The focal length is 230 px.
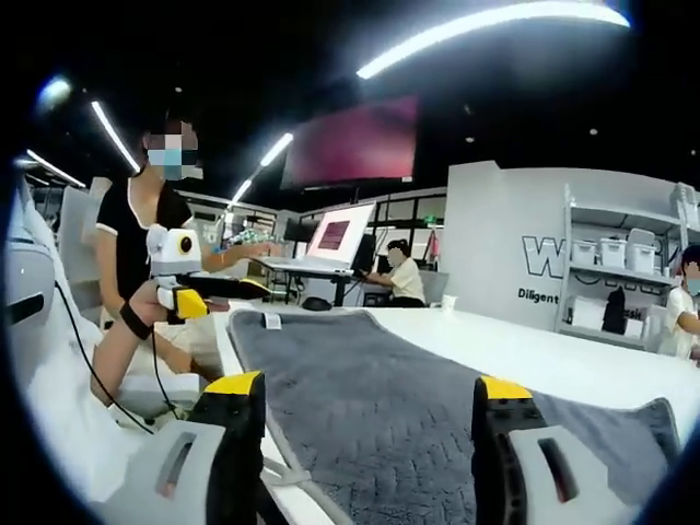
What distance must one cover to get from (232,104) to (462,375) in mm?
3556

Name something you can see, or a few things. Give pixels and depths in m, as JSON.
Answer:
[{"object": "laptop", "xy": [333, 236], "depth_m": 0.845}]

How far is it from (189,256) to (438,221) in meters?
3.888

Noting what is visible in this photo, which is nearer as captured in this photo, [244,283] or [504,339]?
[244,283]

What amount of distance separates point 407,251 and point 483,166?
1.673m

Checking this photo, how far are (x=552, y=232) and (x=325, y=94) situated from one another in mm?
3106

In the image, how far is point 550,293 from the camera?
1978 mm

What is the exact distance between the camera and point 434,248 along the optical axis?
2865 millimetres

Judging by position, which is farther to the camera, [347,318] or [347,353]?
[347,318]

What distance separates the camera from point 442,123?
2.166 meters

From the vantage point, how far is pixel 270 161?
134.11 inches

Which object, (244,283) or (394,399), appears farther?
(244,283)

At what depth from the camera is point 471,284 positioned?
2.641 m

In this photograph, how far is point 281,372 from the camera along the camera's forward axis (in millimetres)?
247

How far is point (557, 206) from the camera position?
1.941 metres

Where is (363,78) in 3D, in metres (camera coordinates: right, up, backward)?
(-0.001, 1.761, -1.534)

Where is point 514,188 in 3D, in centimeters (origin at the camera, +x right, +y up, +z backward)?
(192.6, 107.6, -234.7)

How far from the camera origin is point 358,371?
0.294 m
